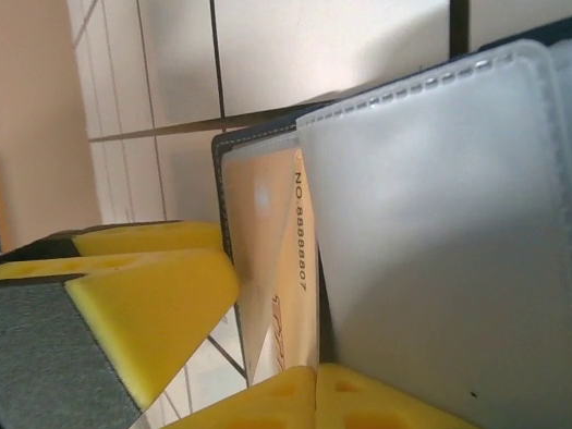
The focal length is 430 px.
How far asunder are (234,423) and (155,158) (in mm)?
200

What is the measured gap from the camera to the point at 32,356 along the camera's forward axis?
98mm

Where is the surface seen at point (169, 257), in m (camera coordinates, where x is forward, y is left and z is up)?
(0.112, 0.030, -0.011)

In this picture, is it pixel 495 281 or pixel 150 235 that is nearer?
pixel 495 281

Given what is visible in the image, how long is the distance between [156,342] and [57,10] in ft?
1.805

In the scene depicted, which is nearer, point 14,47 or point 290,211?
point 290,211

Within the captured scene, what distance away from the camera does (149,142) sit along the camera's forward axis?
9.94 inches

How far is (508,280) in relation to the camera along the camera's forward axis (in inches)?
2.34

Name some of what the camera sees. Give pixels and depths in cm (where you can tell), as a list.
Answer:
- clear sleeve page (448,237)
- tan-gold card (279,270): 11.0 cm

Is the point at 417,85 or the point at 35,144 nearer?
the point at 417,85

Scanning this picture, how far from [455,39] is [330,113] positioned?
0.027m

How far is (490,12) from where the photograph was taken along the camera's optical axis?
62 millimetres

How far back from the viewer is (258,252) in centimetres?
12.0

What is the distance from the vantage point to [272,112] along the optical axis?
0.122 m

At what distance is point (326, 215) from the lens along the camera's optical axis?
0.302 feet

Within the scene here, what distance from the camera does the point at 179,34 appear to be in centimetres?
18.0

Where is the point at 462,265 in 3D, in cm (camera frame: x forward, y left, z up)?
(6.5, -2.7, -0.8)

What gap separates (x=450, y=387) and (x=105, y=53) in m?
0.338
